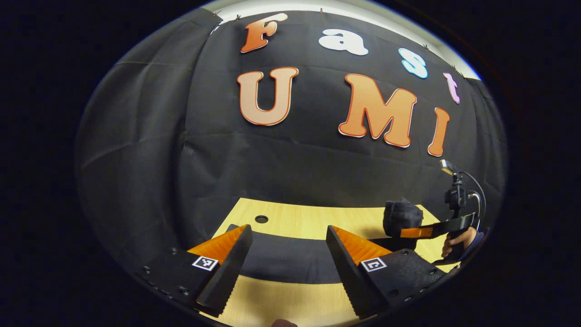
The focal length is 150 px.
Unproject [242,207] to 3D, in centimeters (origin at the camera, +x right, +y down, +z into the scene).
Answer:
(-21.7, 20.0, 60.6)

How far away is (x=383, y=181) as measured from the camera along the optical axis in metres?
0.625

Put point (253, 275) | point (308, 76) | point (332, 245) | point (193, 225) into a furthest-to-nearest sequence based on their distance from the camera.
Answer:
point (193, 225) → point (308, 76) → point (253, 275) → point (332, 245)

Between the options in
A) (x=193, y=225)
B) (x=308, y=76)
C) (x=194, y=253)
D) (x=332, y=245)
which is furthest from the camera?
(x=193, y=225)

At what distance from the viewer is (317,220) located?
1.881 feet

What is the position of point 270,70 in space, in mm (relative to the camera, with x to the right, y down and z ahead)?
(-85, -468, 475)

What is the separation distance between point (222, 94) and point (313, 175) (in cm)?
58.4

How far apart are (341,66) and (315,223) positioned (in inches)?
29.59

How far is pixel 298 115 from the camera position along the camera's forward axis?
541 millimetres

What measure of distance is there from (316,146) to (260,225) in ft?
1.380

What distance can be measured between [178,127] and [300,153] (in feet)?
1.940

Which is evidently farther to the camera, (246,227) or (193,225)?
(193,225)

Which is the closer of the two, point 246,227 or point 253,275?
point 246,227

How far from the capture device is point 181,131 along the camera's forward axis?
53.5cm

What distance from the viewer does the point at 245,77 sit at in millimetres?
488

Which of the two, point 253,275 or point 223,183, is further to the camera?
point 223,183

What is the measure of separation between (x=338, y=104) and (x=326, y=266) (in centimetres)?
65.0

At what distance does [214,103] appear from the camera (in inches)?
20.86

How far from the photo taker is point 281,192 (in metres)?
0.683

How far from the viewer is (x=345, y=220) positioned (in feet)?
1.887

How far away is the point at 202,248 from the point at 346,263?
114mm

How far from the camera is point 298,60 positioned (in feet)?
1.458

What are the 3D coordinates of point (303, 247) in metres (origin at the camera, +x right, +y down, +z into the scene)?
(0.041, 0.289, 0.406)
